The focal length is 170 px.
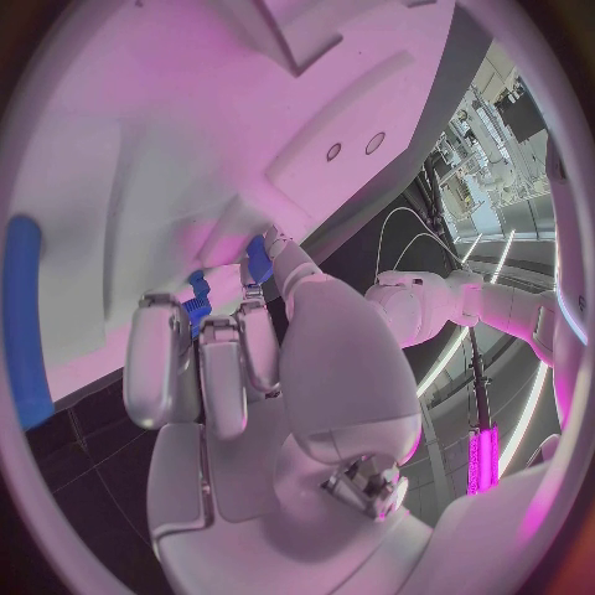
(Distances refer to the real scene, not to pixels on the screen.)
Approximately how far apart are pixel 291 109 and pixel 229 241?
8.1cm

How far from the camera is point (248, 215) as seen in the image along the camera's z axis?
4.19 inches

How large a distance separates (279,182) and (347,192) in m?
0.13

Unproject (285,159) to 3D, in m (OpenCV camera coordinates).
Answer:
(-0.003, -0.065, 0.085)

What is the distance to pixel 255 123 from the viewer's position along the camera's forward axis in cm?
5.8

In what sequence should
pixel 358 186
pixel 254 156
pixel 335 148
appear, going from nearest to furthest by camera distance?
pixel 254 156 < pixel 335 148 < pixel 358 186

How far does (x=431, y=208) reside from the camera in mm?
505

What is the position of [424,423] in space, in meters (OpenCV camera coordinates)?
(2.073, 1.567, 1.836)

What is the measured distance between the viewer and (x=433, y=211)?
0.50 meters

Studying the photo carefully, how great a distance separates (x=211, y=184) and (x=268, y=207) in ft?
0.18

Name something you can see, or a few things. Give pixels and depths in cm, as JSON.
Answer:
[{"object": "board", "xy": [248, 138], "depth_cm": 6.3}]

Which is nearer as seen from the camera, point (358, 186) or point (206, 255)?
point (206, 255)

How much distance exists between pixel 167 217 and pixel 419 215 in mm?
782

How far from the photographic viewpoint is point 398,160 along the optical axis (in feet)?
0.67

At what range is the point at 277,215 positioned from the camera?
0.13 metres

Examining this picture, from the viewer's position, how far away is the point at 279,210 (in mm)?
132

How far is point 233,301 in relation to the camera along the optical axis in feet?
0.94

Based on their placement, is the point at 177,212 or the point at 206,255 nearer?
the point at 177,212
